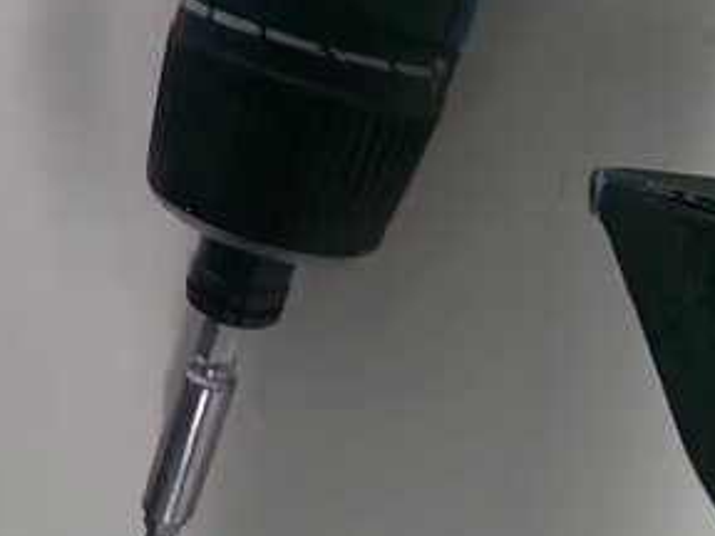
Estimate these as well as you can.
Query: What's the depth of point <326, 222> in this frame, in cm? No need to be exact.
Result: 13 cm
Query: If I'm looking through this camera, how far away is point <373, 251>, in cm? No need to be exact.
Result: 14 cm
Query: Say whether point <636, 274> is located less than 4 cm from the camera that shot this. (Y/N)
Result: N
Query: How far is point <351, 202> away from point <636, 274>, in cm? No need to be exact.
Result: 4 cm
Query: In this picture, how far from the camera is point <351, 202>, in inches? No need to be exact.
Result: 5 in
